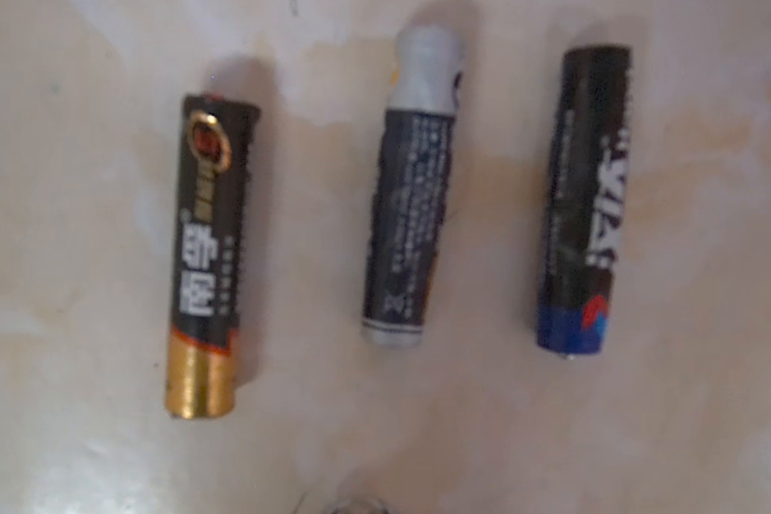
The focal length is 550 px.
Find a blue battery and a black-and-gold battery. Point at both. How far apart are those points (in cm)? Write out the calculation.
Blue battery: at (590, 150), depth ≈ 8.1 cm
Black-and-gold battery: at (217, 123), depth ≈ 7.6 cm
Offset across the image ≈ 5.3 cm
Depth offset = 8.1 - 7.6 = 0.5 cm
Total distance = √(offset across the image² + depth offset²) = √(5.3² + 0.5²) = 5.3 cm
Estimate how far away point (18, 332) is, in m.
0.087
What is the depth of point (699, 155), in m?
0.091
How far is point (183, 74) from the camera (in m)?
0.082
